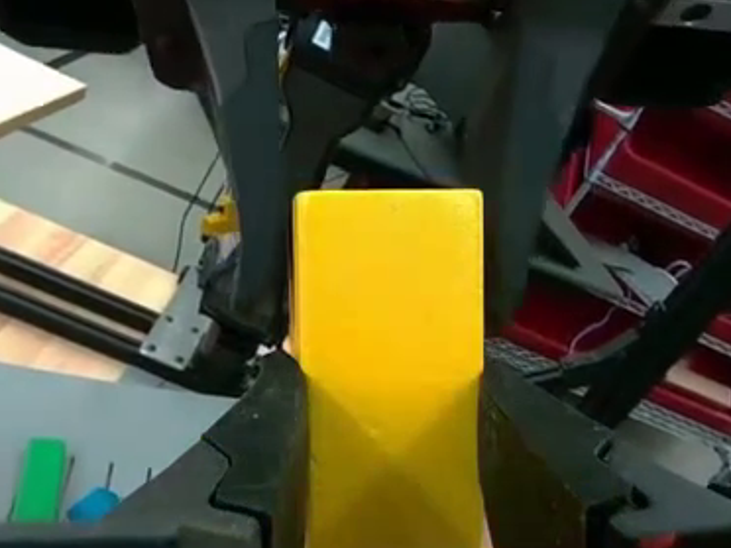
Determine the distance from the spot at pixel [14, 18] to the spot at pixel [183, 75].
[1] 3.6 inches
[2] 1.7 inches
[2] 1.7 inches
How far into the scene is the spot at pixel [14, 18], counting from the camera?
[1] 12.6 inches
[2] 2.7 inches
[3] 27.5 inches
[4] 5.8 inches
[4] 5.8 inches
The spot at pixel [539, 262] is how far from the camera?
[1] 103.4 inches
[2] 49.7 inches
[2] 49.7 inches
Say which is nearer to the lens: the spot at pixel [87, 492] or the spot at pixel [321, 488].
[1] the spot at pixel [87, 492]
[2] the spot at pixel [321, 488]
[2] the spot at pixel [321, 488]
